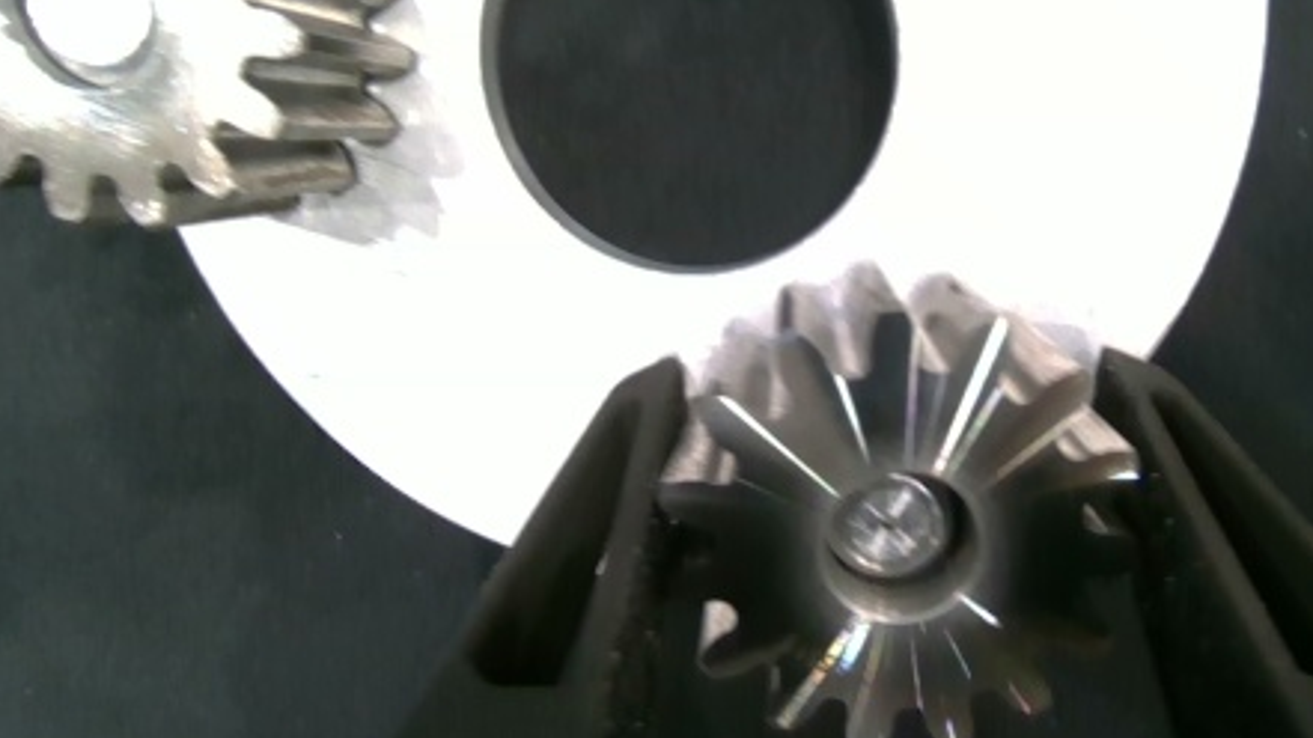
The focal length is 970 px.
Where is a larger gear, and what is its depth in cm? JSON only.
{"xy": [903, 534], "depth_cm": 10.1}
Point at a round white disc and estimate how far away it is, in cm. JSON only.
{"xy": [1082, 75], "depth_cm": 11.4}
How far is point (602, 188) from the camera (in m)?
0.125
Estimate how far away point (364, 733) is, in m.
0.151
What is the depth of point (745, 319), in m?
0.123
